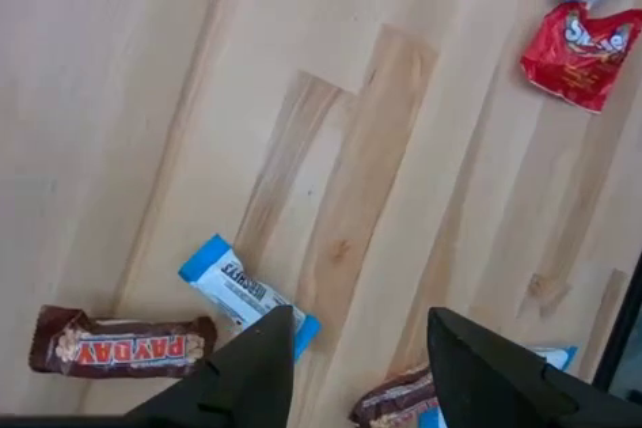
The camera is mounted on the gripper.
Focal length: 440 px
1. If you faced the camera, which of your ears, right or left, would be nearer to the brown bar @ [122, 341]?
Right
2. Sweeping a vertical line from the image's left edge toward its right, would it reach the light blue-and-white bar @ [249, 291] before the brown bar @ [122, 341]?
No
